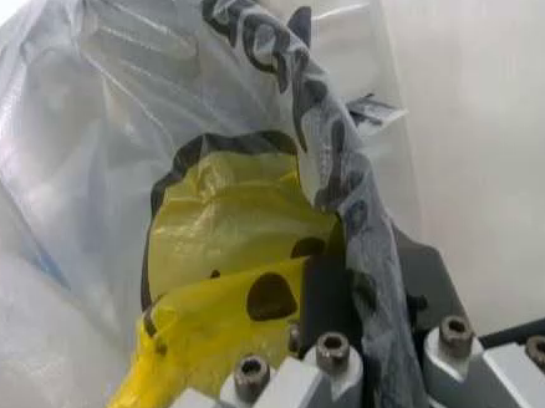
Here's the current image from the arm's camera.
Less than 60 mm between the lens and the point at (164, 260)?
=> No
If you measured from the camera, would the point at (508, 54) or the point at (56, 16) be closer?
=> The point at (56, 16)
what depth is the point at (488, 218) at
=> Around 391 mm
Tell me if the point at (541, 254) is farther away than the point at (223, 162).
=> Yes
